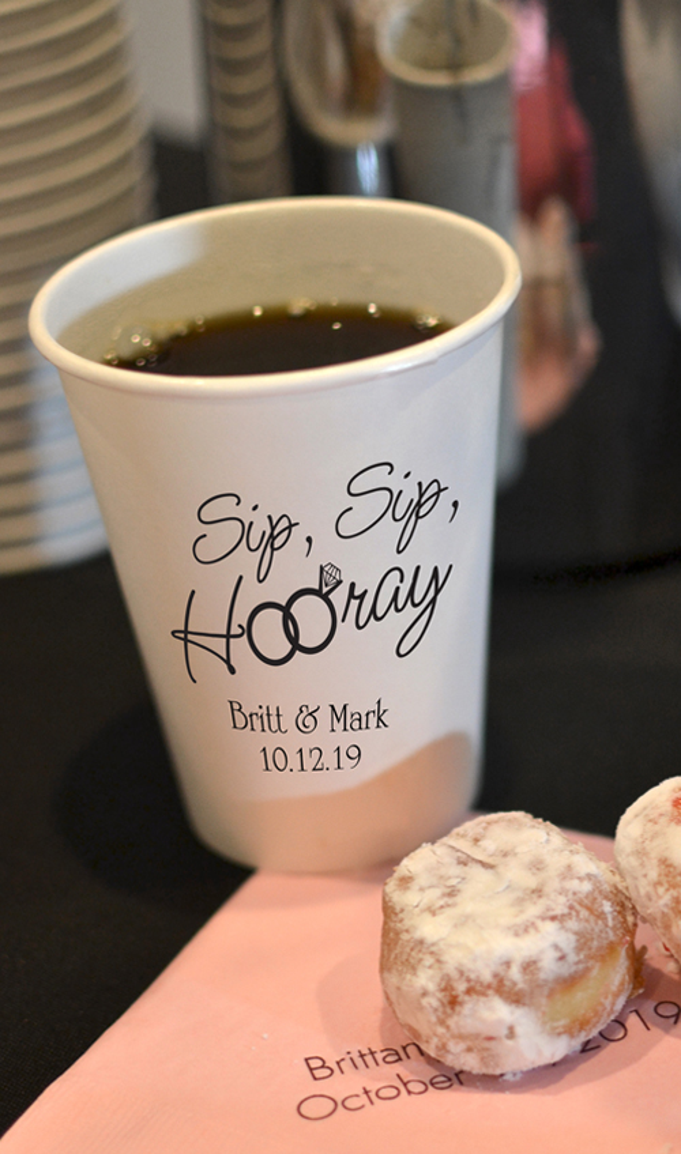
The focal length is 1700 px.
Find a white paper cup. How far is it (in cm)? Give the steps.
Location: (303, 519)
Edges: (264, 203), (341, 867)
Size in pixels = √((341 - 264)² + (867 - 203)²) = 668 px
Real size ≈ 13.1 cm
Depth = focal length · real size / size in pixels = 1700 · 13.1 / 668 = 33.3 cm
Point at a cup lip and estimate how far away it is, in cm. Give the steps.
Location: (274, 380)
Edges: (33, 339), (519, 286)
Size in pixels = √((519 - 33)² + (339 - 286)²) = 489 px
Real size ≈ 8.8 cm
Depth = focal length · real size / size in pixels = 1700 · 8.8 / 489 = 30.6 cm
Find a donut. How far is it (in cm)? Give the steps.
Location: (505, 946)
Edges: (380, 970), (636, 919)
Size in pixels = √((636 - 380)² + (970 - 919)²) = 261 px
Real size ≈ 4.5 cm
Depth = focal length · real size / size in pixels = 1700 · 4.5 / 261 = 29.3 cm
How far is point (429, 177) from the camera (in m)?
0.39
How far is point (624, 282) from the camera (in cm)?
38.9
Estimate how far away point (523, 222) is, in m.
0.39
